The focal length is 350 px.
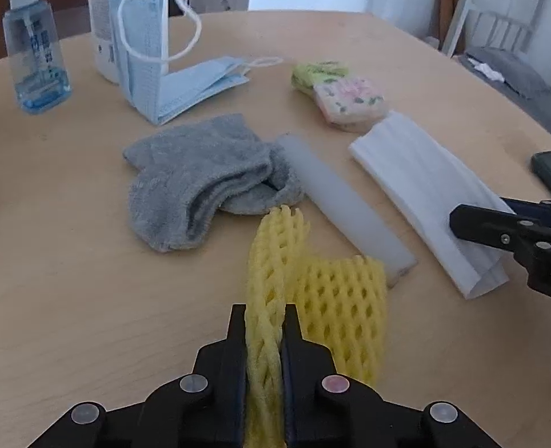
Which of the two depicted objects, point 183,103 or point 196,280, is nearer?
point 196,280

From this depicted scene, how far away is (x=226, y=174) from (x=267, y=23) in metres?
0.330

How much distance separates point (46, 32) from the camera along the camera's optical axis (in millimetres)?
189

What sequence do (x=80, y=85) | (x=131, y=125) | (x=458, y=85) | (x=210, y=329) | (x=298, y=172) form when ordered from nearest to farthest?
(x=210, y=329), (x=298, y=172), (x=131, y=125), (x=80, y=85), (x=458, y=85)

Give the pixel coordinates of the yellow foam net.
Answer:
(339,301)

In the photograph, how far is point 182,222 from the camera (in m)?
0.151

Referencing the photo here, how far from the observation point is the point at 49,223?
0.517ft

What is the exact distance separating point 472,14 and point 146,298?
1.983 metres

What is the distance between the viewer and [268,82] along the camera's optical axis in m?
0.281

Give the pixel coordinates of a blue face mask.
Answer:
[168, 78]

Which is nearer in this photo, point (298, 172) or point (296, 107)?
point (298, 172)

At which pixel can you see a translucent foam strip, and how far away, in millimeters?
[346, 203], 184 millimeters

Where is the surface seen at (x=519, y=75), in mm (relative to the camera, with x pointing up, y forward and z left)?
(677, 1229, -1130)

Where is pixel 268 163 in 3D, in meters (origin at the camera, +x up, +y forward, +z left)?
(0.029, 0.168, 0.003)

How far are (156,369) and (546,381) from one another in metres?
0.194

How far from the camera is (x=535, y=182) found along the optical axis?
0.256 m

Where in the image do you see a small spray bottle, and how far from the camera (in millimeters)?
[33, 54], 190 millimeters

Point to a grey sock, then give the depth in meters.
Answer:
(202, 181), 0.159 meters

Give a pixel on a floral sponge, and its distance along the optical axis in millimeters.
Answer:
(347,100), 237 millimeters

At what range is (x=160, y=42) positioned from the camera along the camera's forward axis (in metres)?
0.184

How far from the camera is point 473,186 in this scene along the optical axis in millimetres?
183

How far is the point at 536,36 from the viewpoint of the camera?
149.2cm

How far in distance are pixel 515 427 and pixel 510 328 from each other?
5.6cm
